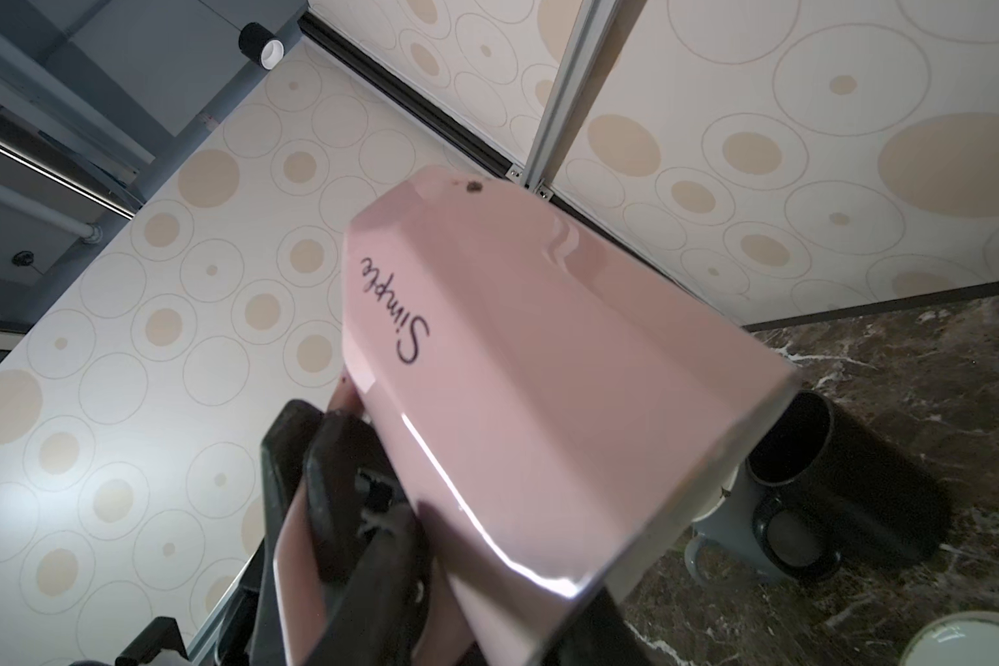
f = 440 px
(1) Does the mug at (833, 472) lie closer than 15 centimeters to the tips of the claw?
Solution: No.
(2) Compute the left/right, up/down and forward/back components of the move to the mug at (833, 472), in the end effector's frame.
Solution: Right by 25.0 centimeters, down by 16.5 centimeters, forward by 15.0 centimeters.
